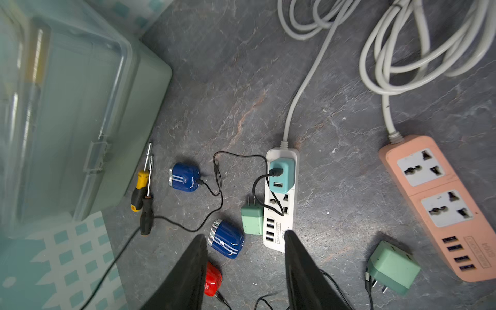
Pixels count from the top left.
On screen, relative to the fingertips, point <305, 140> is higher.
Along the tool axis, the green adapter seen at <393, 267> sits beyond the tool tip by 79 mm.
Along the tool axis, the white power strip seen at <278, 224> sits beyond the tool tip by 145 mm.
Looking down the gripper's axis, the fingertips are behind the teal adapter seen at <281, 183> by 127 mm.
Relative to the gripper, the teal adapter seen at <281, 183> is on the right.
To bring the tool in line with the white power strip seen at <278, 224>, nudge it right.
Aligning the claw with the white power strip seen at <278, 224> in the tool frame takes 55 mm to the right and 144 mm down.
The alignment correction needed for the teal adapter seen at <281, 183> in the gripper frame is 49 mm to the right and 53 mm down.
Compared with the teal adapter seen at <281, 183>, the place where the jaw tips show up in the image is lower.
